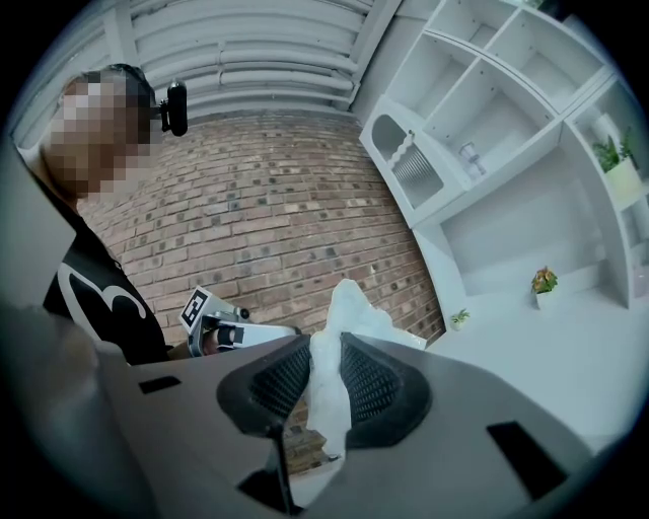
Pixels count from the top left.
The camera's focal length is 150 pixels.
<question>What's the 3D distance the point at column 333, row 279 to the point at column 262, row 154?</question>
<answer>roughly 30.1 inches</answer>
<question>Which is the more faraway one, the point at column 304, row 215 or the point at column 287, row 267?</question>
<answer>the point at column 304, row 215</answer>
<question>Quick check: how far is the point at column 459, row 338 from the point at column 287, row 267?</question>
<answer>roughly 29.3 inches</answer>
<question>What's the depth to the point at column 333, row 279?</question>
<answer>roughly 24.3 inches</answer>
